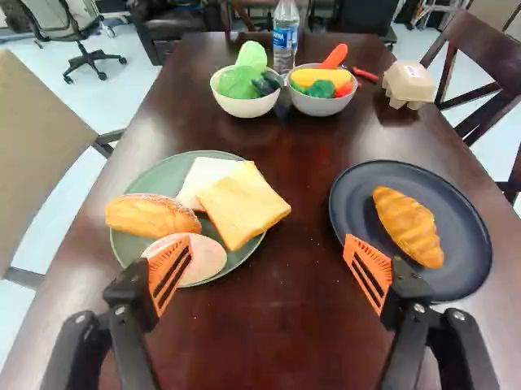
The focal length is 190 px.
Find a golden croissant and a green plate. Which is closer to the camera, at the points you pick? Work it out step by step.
Golden croissant: at (408, 225), depth ~ 28.6 cm
Green plate: at (142, 180), depth ~ 35.2 cm
Compare the depths: 28.6 < 35.2
Answer: golden croissant
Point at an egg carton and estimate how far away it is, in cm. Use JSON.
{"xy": [408, 84], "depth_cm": 45.9}
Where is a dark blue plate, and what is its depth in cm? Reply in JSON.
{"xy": [349, 197], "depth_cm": 35.1}
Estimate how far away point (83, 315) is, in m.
0.102
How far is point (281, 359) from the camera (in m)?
0.230
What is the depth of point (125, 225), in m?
0.267
